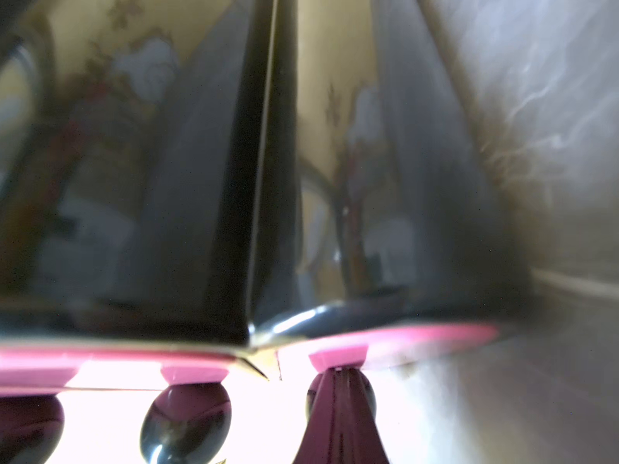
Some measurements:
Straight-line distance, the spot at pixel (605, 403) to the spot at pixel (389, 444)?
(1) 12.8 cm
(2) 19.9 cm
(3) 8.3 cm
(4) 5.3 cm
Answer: 1
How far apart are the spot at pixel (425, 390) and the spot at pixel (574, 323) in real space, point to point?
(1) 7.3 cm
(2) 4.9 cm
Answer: 1
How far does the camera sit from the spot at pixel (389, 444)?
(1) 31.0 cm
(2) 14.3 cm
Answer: 2
